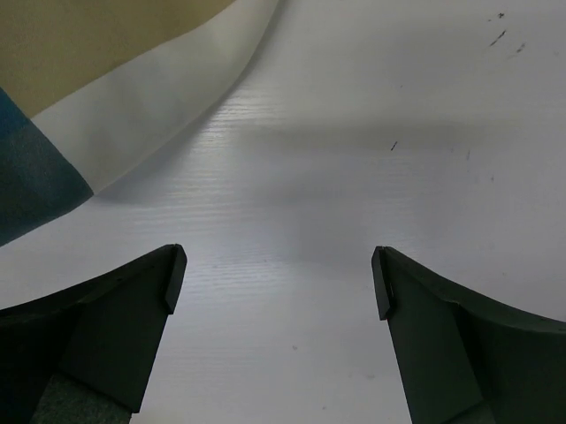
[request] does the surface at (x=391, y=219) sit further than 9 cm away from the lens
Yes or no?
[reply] yes
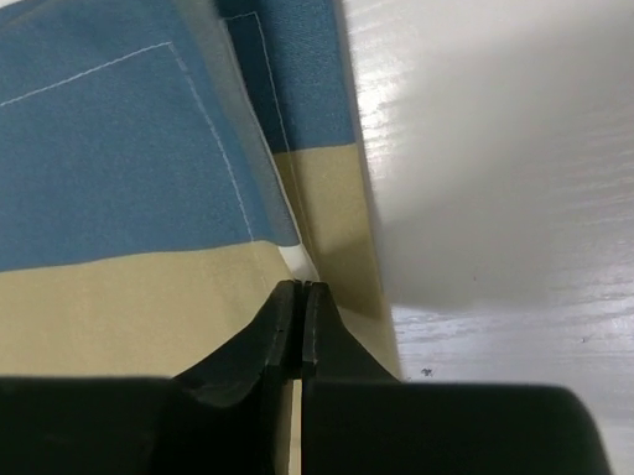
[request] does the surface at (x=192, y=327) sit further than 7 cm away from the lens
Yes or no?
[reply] yes
